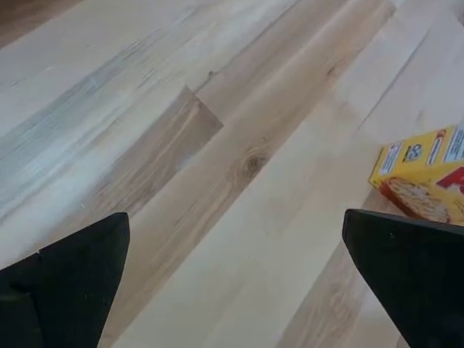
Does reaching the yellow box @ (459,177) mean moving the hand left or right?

right

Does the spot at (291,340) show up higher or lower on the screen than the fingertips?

lower

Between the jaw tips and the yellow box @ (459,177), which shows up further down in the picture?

the jaw tips

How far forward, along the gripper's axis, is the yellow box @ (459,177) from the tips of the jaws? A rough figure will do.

11 cm

